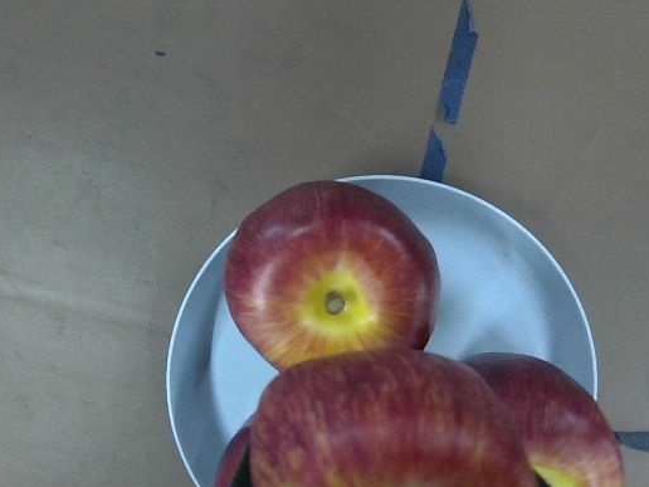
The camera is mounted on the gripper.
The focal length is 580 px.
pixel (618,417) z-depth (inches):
10.3
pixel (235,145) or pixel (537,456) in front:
pixel (537,456)
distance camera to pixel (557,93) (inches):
9.8
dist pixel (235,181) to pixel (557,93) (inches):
5.6
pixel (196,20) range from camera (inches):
10.0
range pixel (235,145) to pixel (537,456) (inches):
6.8
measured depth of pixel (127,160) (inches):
10.3
